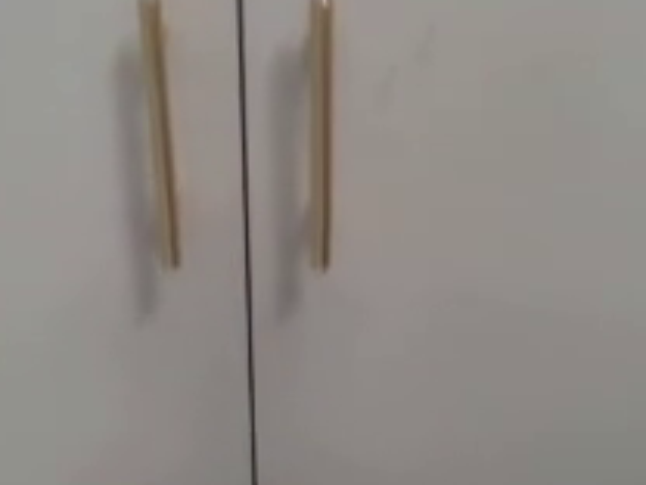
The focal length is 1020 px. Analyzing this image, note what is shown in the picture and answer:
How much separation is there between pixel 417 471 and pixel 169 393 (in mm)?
168

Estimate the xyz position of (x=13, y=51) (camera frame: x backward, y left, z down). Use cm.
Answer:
(-50.4, 15.3, -9.3)

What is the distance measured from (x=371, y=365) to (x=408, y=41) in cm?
19.4

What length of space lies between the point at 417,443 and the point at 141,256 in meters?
0.212

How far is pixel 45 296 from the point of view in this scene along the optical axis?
1.880 feet

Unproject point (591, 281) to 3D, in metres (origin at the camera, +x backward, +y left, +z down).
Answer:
(-0.583, -0.150, 0.023)

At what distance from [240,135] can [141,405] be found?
0.188 m

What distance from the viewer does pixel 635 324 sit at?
1.962ft

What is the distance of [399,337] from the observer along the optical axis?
0.596 m

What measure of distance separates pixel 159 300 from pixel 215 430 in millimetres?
100

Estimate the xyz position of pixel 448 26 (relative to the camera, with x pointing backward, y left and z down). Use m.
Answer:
(-0.508, -0.059, -0.102)

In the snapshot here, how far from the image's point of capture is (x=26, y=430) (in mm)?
618

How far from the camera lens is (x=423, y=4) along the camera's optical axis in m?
0.503

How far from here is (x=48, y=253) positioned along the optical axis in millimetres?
560

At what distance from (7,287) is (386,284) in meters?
0.215

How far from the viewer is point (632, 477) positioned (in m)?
0.656

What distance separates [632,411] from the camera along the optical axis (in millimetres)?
630

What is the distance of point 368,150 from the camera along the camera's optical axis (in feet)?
1.767
